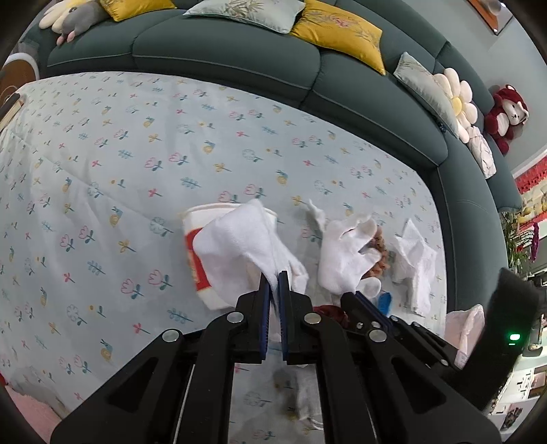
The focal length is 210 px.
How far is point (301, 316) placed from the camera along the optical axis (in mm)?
81

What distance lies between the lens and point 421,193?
35.2 centimetres

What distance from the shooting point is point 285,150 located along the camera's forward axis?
27.3 centimetres

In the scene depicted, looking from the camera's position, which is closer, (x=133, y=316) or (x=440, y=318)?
(x=133, y=316)

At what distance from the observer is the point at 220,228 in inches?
5.39

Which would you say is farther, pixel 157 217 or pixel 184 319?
pixel 157 217

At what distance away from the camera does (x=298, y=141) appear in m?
0.286

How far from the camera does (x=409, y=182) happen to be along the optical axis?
1.149 feet

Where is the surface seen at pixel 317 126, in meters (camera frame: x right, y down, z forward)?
(0.071, -0.156, 0.315)

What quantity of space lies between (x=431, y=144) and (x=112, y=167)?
1038 millimetres

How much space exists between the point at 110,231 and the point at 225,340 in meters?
0.181

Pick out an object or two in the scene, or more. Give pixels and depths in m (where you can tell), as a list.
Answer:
- pink bag [465, 328]
- green sofa [239, 61]: 0.529 m
- white glove [243, 243]: 0.135 m

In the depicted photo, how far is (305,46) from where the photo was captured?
1.882ft

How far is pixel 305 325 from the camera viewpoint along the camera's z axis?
0.244 ft

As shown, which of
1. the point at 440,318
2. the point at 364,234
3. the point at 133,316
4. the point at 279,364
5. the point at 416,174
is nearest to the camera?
the point at 133,316

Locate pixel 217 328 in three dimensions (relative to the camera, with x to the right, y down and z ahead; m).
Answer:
(-0.022, 0.041, 0.072)

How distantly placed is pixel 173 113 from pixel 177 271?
0.213 m

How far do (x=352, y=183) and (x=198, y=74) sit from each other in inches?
25.46
